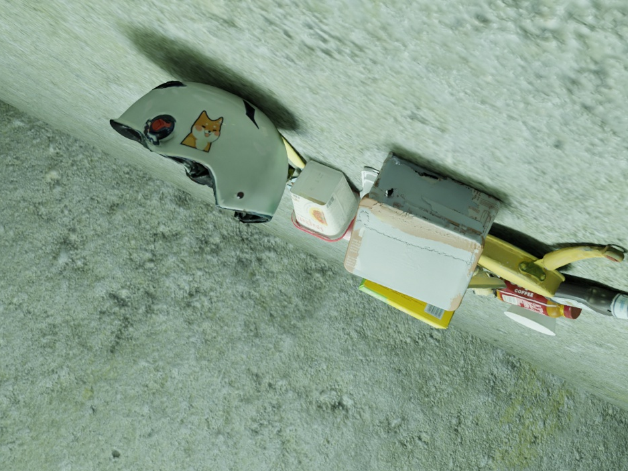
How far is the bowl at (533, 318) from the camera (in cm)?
135.1
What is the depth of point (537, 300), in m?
1.18
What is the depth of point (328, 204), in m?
1.09
